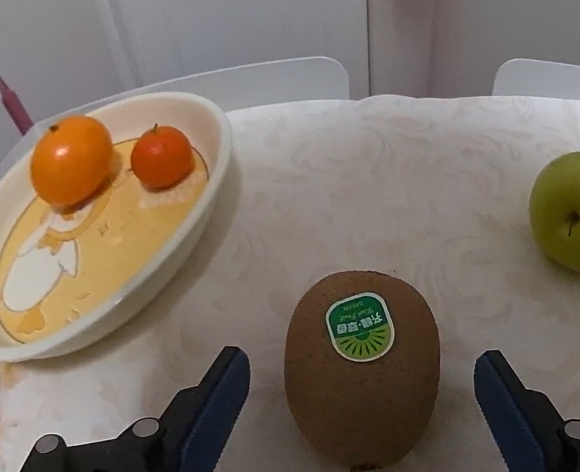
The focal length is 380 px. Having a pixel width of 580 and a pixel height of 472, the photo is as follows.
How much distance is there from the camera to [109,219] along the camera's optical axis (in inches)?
8.03

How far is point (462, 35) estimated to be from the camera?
2.323ft

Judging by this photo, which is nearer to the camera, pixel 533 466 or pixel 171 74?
pixel 533 466

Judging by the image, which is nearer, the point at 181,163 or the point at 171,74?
the point at 181,163

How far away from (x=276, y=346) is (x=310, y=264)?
0.041 m

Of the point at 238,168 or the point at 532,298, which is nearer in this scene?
the point at 532,298

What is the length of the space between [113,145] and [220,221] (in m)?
0.133

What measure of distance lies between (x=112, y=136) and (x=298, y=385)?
23.6 cm

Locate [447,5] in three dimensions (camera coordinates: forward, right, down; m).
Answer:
(0.770, 0.369, -0.601)

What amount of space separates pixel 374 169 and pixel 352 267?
6.5 cm

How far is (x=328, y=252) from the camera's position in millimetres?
165

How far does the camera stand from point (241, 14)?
951 millimetres

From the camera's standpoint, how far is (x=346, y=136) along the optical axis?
0.721 feet

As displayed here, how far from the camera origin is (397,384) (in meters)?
0.091

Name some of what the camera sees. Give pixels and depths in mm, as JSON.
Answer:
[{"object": "cream duck plate", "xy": [216, 173], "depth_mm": 163}, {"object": "brown kiwi", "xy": [362, 371], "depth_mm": 93}]

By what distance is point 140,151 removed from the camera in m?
0.196

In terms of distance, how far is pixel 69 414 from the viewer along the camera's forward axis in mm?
133

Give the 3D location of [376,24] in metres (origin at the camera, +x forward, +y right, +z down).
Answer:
(0.944, 0.220, -0.617)
